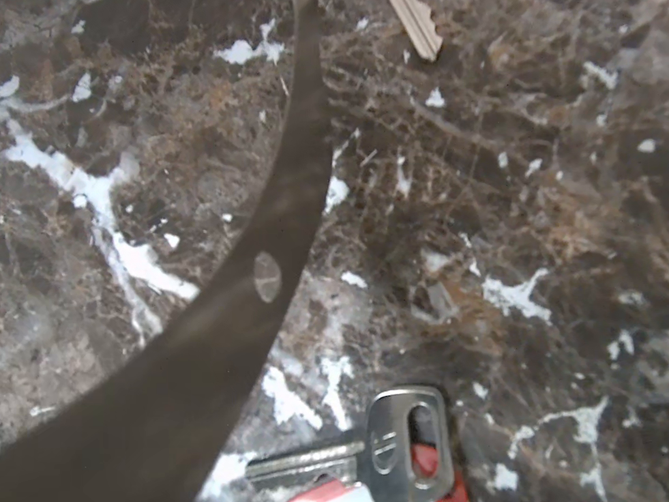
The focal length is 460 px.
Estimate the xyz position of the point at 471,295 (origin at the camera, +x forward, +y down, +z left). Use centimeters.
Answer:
(10.2, 1.0, -3.2)

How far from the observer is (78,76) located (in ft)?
0.61

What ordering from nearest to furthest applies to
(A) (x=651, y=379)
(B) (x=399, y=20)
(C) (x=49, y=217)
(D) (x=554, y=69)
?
(A) (x=651, y=379) < (D) (x=554, y=69) < (B) (x=399, y=20) < (C) (x=49, y=217)

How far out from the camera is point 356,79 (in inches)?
5.26

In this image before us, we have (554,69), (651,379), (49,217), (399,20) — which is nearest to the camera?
(651,379)

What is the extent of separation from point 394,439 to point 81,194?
0.13 metres

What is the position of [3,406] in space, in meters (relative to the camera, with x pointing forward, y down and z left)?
(0.158, 0.047, 0.101)

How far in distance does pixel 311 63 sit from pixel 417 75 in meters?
0.03

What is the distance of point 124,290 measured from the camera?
149 millimetres

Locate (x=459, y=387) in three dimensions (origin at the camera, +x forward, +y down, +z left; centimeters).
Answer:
(9.8, 2.9, -2.8)

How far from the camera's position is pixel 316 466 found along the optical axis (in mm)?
107

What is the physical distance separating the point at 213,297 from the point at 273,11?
84 millimetres

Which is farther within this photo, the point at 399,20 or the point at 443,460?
the point at 399,20

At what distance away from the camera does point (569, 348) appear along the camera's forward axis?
9.0 centimetres

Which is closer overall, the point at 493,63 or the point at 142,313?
the point at 493,63

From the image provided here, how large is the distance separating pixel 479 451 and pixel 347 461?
31 mm

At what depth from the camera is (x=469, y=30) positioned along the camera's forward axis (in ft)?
0.40

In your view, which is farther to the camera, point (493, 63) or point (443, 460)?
point (493, 63)

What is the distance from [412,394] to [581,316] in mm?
40

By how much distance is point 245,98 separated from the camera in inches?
5.87

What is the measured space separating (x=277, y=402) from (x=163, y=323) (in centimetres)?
4.4

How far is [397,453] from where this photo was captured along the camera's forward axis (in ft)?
0.31

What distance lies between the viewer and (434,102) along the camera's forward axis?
0.12 m
